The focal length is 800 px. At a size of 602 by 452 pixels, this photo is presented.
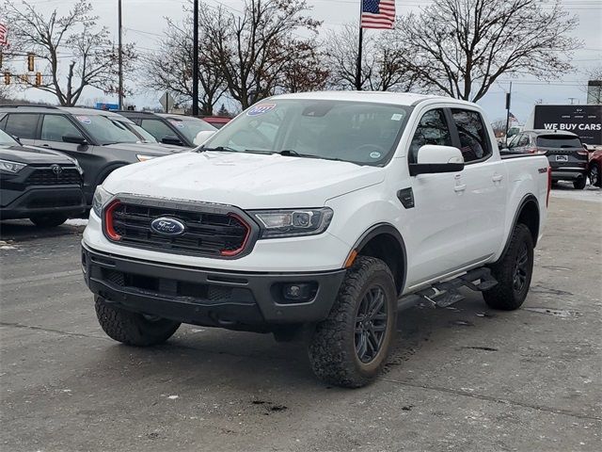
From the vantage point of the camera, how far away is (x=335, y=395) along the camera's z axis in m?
4.74

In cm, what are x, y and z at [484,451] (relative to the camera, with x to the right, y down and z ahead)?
(92, 112, 399)

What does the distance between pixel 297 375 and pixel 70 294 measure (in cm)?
312

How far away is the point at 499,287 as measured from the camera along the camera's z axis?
278 inches

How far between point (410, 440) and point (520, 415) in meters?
0.78

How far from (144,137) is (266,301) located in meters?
10.1

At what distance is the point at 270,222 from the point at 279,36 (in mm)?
39364

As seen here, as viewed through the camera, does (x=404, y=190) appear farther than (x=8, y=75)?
No

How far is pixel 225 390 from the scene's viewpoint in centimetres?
476

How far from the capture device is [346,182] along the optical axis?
4.73 m

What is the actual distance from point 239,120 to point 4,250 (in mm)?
4930

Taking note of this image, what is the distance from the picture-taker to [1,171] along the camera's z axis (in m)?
10.5

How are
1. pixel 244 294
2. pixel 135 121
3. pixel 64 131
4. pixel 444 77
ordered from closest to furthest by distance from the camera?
pixel 244 294 → pixel 64 131 → pixel 135 121 → pixel 444 77

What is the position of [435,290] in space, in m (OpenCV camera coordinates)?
(0.98, 0.47, 5.83)

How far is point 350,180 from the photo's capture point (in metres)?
4.77

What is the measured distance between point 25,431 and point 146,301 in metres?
0.94

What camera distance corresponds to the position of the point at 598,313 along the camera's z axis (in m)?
7.31

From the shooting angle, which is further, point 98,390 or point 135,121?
point 135,121

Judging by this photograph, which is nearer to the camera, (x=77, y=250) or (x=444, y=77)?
(x=77, y=250)

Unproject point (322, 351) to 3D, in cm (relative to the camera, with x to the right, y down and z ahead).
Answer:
(12, 72, 462)

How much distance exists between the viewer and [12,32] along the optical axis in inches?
1871

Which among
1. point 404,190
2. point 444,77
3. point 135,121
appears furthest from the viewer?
point 444,77

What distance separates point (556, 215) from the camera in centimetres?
1627
